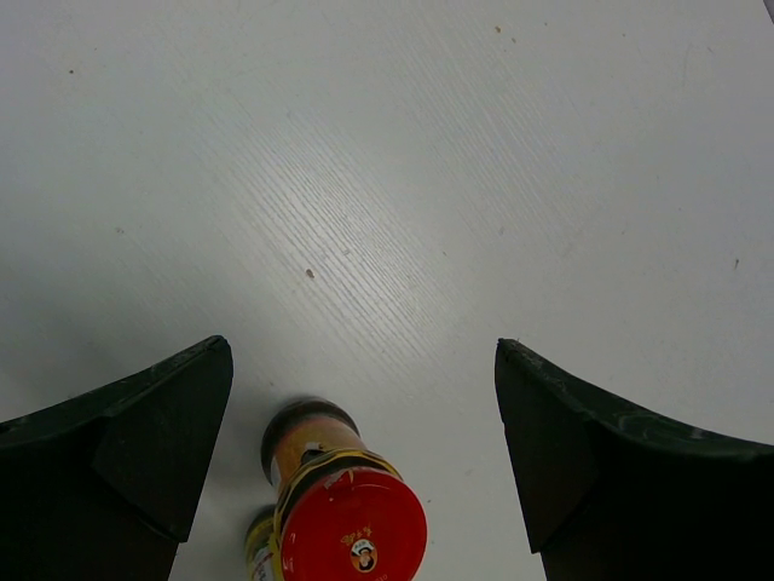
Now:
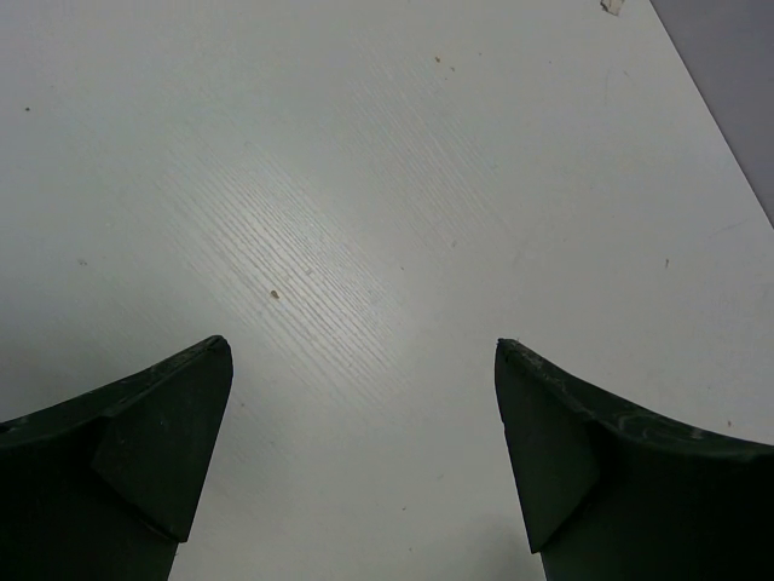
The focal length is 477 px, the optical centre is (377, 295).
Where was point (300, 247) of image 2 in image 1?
[339, 226]
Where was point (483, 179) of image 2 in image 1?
[538, 162]
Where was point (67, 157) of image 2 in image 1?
[107, 122]
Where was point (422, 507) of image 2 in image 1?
[448, 501]
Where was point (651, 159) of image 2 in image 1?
[729, 147]
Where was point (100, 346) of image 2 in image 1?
[134, 316]
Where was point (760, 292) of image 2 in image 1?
out of view
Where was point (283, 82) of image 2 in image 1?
[331, 50]
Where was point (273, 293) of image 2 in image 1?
[309, 272]
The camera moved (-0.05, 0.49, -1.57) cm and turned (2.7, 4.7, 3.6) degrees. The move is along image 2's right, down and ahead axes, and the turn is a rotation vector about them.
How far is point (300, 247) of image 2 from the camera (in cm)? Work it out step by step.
Match in image 1: (339, 226)
Lens distortion: small
With the camera's turn undone = (339, 226) rotated by (-2.7, -4.7, -3.6) degrees = (296, 252)
Shift in y = 252 - 247 = 5 px, too small to triangulate
Depth by eye ≈ 34.2 cm
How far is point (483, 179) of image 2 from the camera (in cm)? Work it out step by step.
Match in image 1: (538, 162)
Lens distortion: small
With the camera's turn undone = (538, 162) rotated by (-2.7, -4.7, -3.6) degrees = (486, 180)
Shift in x = 486 - 483 = 3 px, too small to triangulate
Depth by eye ≈ 40.2 cm
